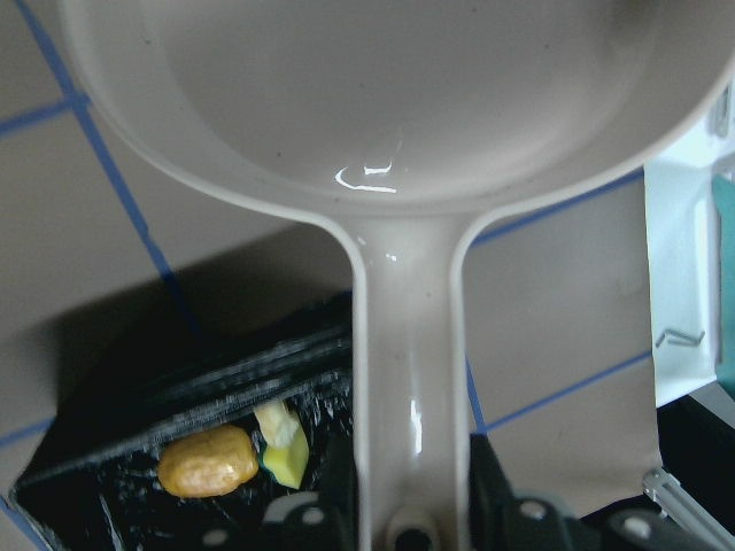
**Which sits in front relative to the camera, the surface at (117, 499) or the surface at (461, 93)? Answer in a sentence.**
The surface at (461, 93) is the nearer one.

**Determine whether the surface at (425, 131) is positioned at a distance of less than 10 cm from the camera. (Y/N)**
N

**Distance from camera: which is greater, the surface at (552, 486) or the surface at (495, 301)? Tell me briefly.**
the surface at (552, 486)

